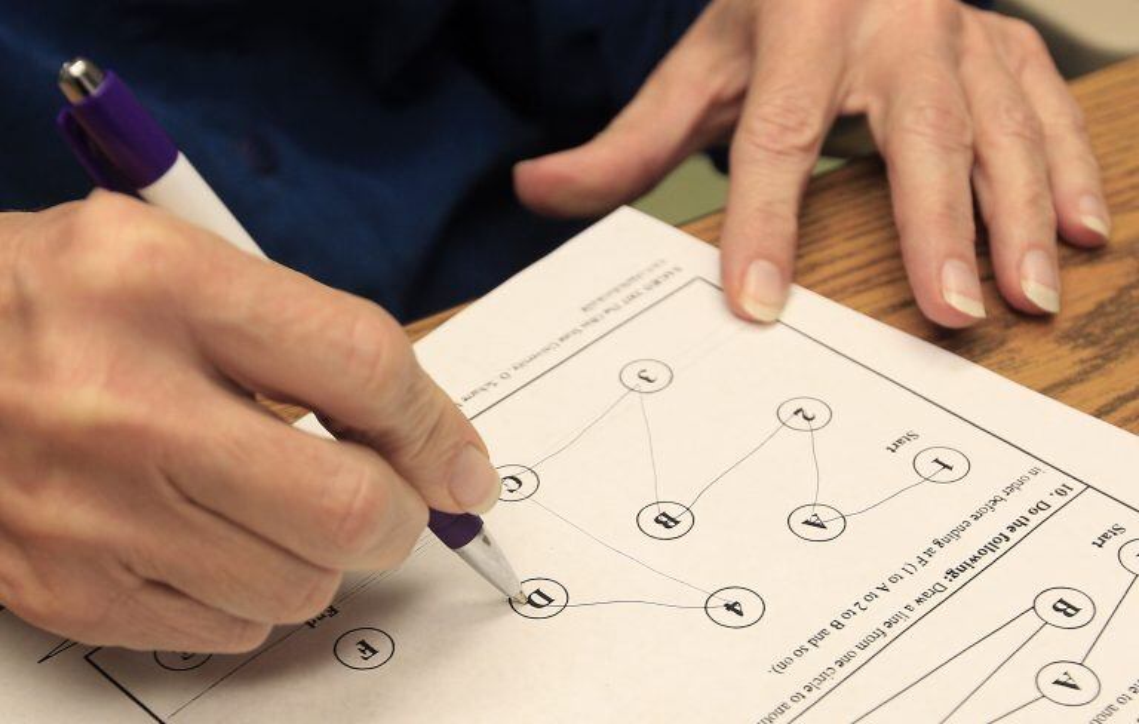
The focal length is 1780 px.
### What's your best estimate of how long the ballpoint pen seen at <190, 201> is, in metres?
0.132 meters

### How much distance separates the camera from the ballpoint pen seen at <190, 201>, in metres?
0.344 meters

